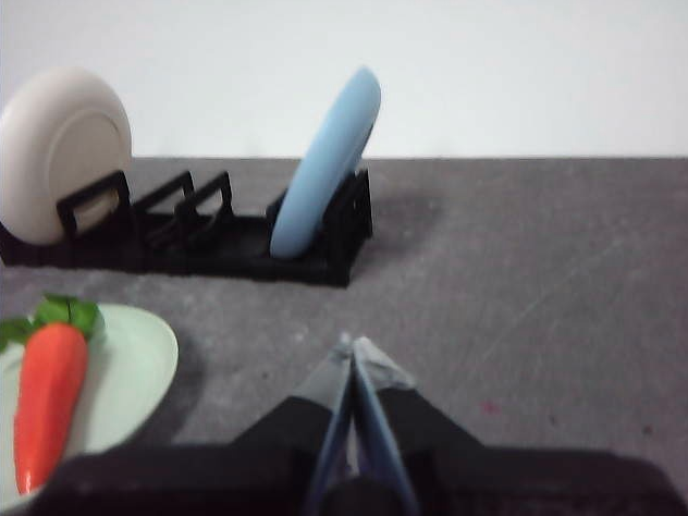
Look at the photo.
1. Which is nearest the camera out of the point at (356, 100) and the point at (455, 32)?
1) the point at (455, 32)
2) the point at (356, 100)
2) the point at (356, 100)
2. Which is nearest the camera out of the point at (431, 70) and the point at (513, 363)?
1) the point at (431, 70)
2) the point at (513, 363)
2) the point at (513, 363)
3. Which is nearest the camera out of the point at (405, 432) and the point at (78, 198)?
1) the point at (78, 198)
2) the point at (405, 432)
2) the point at (405, 432)
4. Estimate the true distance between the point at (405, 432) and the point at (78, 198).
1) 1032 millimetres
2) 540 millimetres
2) 540 millimetres
